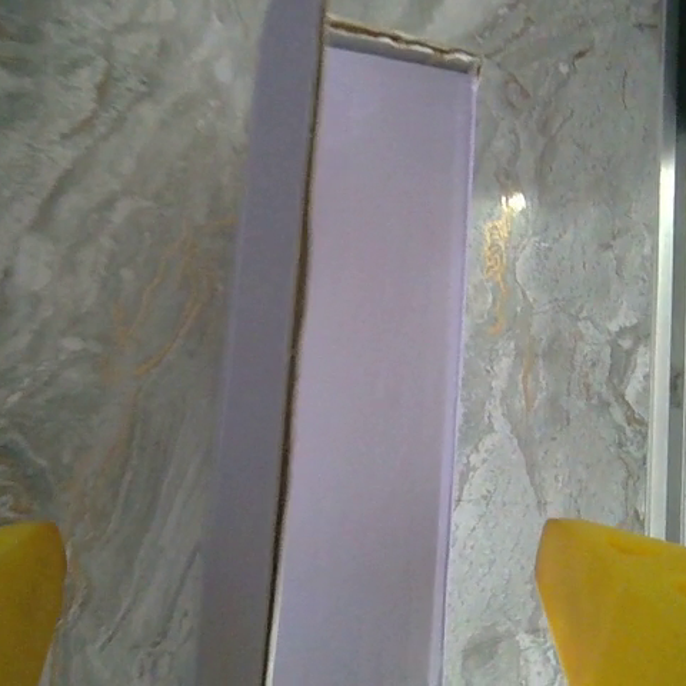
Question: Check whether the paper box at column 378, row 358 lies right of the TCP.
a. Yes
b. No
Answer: a

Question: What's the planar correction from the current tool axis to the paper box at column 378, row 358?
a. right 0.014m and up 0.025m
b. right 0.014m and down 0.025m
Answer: a

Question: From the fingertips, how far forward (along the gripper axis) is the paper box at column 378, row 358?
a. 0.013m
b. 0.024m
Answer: b

